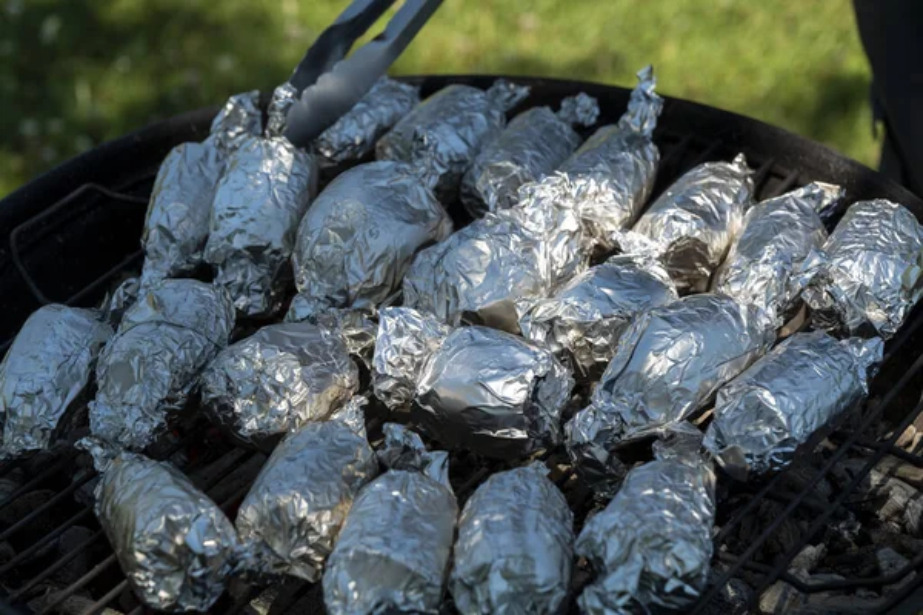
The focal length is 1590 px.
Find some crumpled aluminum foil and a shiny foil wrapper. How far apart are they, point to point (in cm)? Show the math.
Crumpled aluminum foil: pixel (665, 375), depth ~ 85.9 cm
Shiny foil wrapper: pixel (306, 494), depth ~ 81.3 cm
Difference across the image ~ 19.7 cm
Depth difference = 85.9 - 81.3 = 4.6 cm
Straight-line distance = sqrt(difference across the image**2 + depth difference**2) = sqrt(19.7**2 + 4.6**2) = 20.2 cm
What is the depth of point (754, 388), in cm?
84.8
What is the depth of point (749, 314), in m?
0.901
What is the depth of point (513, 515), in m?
0.790
